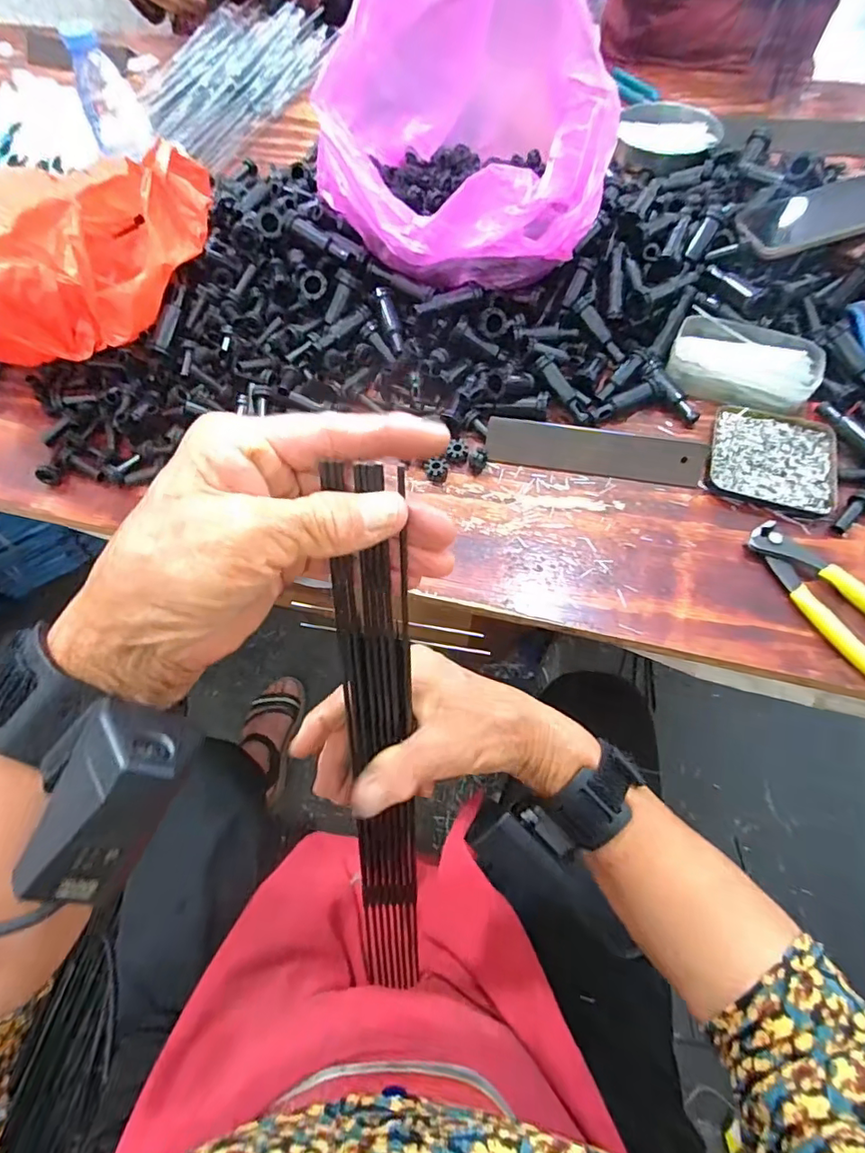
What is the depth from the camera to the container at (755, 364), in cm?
47.2
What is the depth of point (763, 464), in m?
0.442
